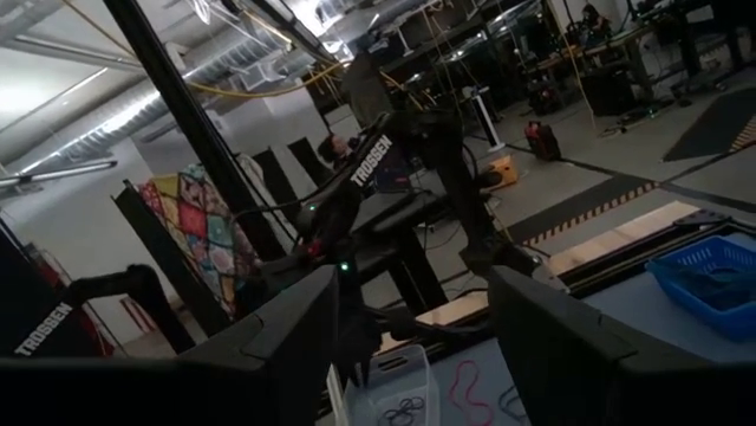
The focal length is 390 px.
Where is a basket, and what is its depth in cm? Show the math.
Location: (397, 400)
Opposite edges: (347, 385), (436, 385)
Span in the image = 436 - 347 = 89 px
Real span: about 15.7 cm
Depth = focal length * real span / span in the image = 390 * 15.7 / 89 = 68.8 cm
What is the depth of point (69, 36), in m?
2.90
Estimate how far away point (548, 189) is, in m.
3.44
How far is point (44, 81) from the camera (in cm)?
352.6
